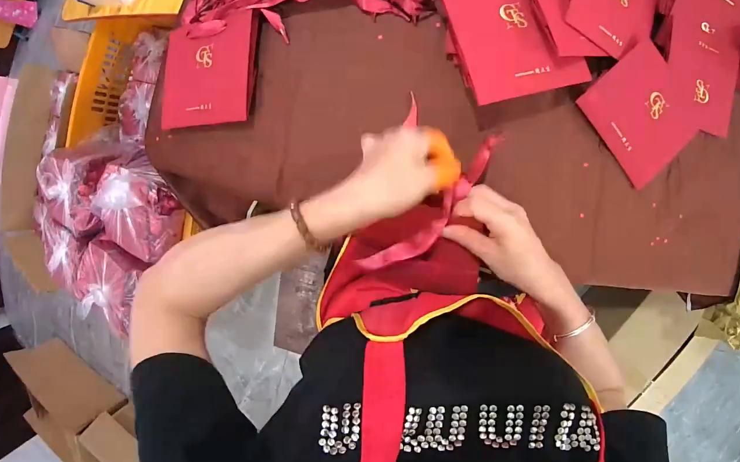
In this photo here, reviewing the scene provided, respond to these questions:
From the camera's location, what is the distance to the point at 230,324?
1.09 metres

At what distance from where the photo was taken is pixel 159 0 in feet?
1.56

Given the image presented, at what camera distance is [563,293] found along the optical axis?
31.3 centimetres

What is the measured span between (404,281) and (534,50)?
0.30 metres

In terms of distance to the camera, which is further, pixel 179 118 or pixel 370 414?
pixel 179 118

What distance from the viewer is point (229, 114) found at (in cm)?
39.3

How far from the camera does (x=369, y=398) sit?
0.646 ft

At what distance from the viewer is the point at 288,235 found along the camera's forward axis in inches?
10.69

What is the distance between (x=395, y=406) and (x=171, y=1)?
2.296 feet

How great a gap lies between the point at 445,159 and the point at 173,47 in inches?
15.91

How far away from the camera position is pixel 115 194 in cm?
47.1

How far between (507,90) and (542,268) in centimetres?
18.2

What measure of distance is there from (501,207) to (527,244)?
0.04m

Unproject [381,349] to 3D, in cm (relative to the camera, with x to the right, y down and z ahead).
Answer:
(0.7, 8.1, 23.4)

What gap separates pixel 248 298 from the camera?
1039mm

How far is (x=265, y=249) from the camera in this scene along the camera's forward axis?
27.0 centimetres

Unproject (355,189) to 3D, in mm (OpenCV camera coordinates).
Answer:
(-11, -32, 276)

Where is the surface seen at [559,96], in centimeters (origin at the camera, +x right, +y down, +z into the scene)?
(22.2, -15.6, 35.8)

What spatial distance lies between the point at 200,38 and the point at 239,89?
108mm
